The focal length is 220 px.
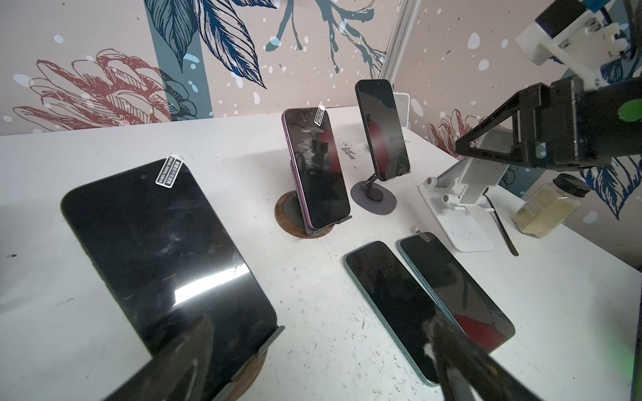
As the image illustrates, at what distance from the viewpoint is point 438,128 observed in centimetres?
69.0

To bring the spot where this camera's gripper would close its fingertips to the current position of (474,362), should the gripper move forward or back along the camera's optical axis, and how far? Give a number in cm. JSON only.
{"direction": "back", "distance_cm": 2.6}

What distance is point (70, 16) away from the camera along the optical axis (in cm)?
35.6

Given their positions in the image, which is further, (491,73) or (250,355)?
(491,73)

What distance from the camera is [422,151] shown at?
1.941 feet

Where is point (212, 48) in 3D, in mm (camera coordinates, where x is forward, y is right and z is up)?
(485, -231, 295)

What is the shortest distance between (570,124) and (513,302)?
231 millimetres

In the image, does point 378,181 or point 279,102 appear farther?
point 279,102

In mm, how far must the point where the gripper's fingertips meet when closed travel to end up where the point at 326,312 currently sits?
166

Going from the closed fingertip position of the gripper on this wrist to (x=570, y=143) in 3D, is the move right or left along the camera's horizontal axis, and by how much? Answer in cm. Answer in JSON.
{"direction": "right", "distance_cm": 19.9}

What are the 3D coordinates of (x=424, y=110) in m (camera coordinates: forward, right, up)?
(0.713, 0.332, 0.252)

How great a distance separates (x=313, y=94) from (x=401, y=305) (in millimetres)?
600

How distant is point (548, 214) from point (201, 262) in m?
0.520

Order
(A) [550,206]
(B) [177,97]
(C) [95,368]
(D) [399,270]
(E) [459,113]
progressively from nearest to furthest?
(C) [95,368], (D) [399,270], (A) [550,206], (B) [177,97], (E) [459,113]

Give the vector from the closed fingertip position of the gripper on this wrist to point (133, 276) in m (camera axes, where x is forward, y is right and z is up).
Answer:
(0.043, -0.112, 0.005)

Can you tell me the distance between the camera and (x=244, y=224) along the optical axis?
314 mm

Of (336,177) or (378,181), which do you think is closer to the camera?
(336,177)

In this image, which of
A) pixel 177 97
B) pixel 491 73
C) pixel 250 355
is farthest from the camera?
pixel 491 73

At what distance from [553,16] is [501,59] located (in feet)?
1.347

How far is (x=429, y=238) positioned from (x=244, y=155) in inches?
13.86

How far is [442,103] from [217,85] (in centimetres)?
61.7

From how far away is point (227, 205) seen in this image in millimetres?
333

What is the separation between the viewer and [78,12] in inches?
14.12

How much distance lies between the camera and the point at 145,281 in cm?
13.9

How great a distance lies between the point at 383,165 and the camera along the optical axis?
1.137ft

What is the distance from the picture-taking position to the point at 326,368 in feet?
0.682

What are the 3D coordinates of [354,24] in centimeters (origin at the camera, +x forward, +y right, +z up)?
(63.4, 9.7, 44.9)
